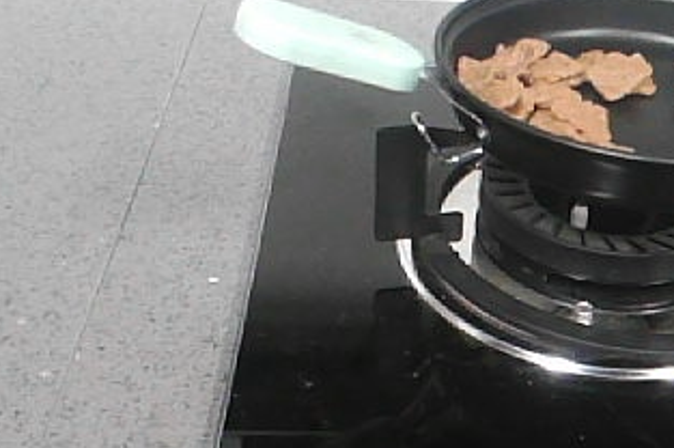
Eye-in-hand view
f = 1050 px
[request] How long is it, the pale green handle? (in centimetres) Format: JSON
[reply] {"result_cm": 6.3}
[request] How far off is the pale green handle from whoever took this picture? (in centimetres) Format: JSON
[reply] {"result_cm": 33.4}
